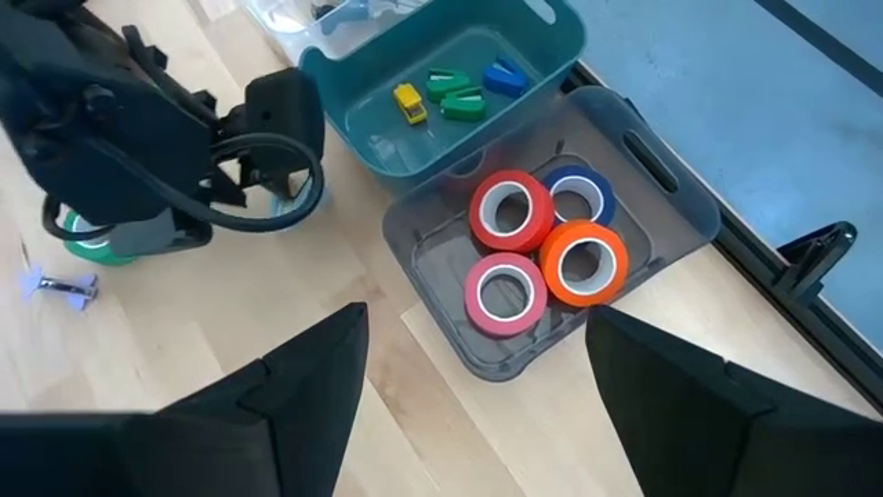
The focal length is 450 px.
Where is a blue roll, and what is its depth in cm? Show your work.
Position in the image: (577, 180)
Opposite edges: (554, 170), (614, 209)
Span in pixels = sqrt((614 - 554)^2 + (209 - 170)^2) = 72 px
True span: about 5.6 cm
Depth = focal length * true span / span in pixels = 450 * 5.6 / 72 = 35.0 cm
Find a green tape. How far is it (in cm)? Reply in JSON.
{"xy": [93, 253], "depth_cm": 37.1}
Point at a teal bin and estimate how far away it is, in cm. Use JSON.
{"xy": [455, 33], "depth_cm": 42.9}
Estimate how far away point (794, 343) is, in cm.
34.2
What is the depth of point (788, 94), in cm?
130.1
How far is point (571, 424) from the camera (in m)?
0.334
